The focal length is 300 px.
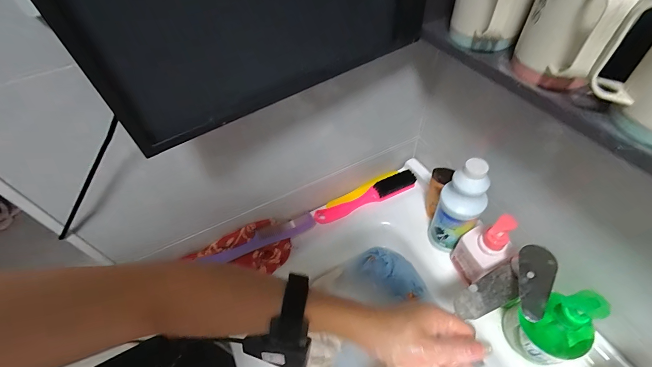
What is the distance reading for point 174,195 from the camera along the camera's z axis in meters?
0.446

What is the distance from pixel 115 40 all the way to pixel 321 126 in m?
0.295

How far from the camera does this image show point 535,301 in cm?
35.4

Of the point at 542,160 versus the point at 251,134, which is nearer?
the point at 251,134

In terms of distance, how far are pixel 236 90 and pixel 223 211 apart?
242 mm

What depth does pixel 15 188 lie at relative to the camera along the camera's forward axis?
0.337m

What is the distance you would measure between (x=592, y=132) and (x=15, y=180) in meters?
0.573

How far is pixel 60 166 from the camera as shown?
13.54 inches

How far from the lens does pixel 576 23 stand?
0.792ft

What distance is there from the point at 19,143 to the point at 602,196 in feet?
2.454

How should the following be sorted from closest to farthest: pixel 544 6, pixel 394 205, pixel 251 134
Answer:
pixel 544 6 < pixel 251 134 < pixel 394 205

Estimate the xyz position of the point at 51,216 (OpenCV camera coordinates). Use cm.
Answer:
(-33.8, 4.1, 37.3)

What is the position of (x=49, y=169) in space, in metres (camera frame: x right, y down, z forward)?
(-0.312, -0.015, 0.341)

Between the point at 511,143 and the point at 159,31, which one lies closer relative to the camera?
the point at 159,31

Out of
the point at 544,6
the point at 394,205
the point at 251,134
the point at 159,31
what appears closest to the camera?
the point at 159,31

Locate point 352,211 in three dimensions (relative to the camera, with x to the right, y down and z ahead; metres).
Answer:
(0.053, 0.057, 0.614)

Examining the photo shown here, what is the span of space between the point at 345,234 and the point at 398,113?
25.0 cm

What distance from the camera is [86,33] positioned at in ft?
0.697

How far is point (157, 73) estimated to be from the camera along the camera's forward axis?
0.906 ft

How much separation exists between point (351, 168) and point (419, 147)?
15.2 centimetres

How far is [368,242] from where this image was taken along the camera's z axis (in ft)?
1.960

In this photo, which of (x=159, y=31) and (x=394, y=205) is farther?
(x=394, y=205)

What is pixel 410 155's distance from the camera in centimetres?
64.5
